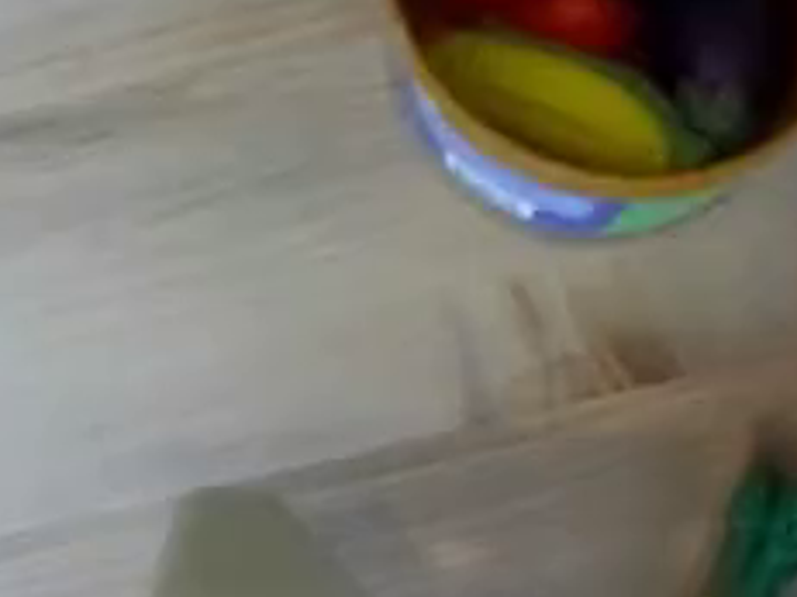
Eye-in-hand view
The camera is 42.5 centimeters above the table.
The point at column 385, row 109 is 0.0 centimeters above the table.
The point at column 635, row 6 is 5.8 centimeters above the table.
